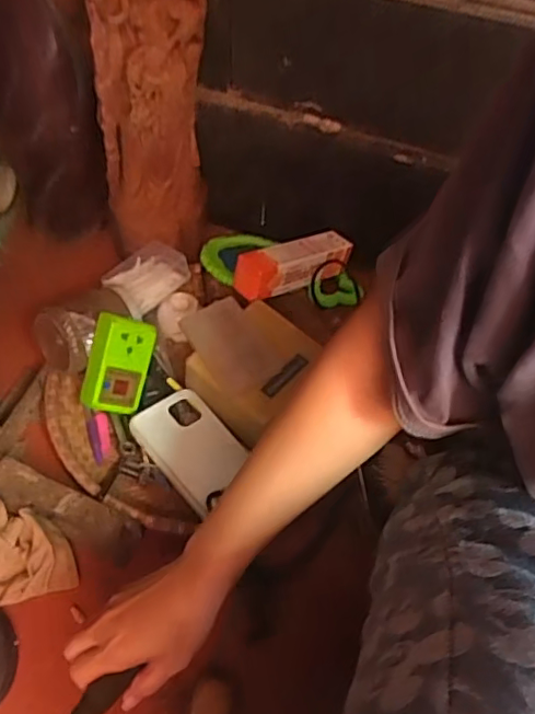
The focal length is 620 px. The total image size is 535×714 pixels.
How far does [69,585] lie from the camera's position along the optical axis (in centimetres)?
53.5

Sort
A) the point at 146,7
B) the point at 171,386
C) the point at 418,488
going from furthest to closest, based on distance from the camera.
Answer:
1. the point at 171,386
2. the point at 146,7
3. the point at 418,488

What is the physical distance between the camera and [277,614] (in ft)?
1.748

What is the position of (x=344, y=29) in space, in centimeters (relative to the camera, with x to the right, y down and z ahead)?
(6.6, -28.0, 64.3)

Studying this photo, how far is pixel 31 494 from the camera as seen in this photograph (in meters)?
0.545

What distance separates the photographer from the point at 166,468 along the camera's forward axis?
58.5 cm

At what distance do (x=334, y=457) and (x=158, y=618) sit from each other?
16.3 cm

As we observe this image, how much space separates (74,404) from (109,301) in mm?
114

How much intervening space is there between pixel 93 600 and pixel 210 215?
1.547 ft

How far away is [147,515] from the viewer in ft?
1.849

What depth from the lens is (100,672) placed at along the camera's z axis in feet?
1.291

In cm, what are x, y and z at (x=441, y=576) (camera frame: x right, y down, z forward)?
(7.4, 9.6, 25.3)

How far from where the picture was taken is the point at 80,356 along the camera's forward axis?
2.063ft

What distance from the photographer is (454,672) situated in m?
0.177

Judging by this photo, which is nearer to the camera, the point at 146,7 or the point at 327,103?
the point at 146,7

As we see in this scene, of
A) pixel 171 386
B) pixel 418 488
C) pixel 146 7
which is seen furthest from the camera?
pixel 171 386

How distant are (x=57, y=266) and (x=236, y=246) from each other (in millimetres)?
220

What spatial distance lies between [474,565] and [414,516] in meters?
0.109

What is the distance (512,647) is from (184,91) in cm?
57.2

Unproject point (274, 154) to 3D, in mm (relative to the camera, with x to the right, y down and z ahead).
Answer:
(4, -203, 737)

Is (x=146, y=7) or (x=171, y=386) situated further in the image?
(x=171, y=386)

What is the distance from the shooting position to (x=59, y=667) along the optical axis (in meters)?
0.504

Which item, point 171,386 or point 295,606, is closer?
point 295,606
